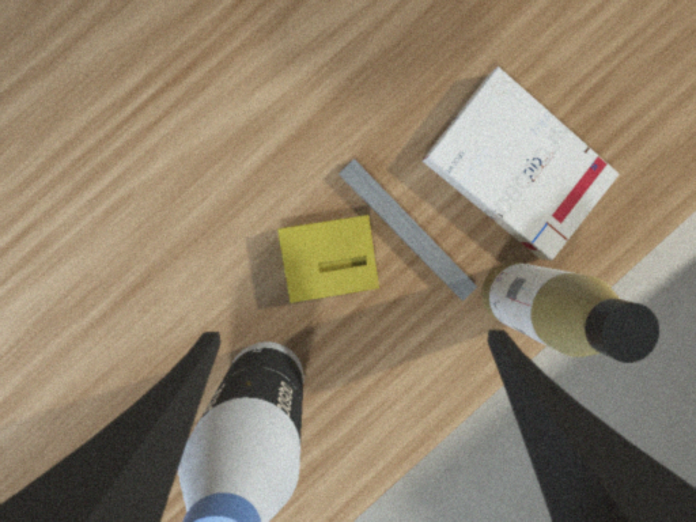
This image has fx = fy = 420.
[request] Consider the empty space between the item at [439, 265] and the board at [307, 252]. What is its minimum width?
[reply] around 6 millimeters
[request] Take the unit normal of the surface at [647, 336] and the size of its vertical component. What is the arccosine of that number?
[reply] around 0°
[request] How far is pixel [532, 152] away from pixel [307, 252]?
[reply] around 177 millimeters
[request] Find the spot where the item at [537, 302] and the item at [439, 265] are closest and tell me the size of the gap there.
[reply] around 7 millimeters
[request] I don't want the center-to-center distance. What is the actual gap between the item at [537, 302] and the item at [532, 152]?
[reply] around 11 millimeters
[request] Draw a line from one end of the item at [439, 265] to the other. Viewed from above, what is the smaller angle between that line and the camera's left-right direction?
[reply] around 45°
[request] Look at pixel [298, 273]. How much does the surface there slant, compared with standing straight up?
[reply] around 90°
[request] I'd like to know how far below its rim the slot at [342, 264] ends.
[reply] around 6 millimeters
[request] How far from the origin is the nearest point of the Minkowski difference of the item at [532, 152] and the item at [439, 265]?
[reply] around 36 millimeters
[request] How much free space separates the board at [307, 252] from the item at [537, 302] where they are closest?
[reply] around 83 millimeters
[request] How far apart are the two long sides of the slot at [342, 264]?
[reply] around 7 millimeters
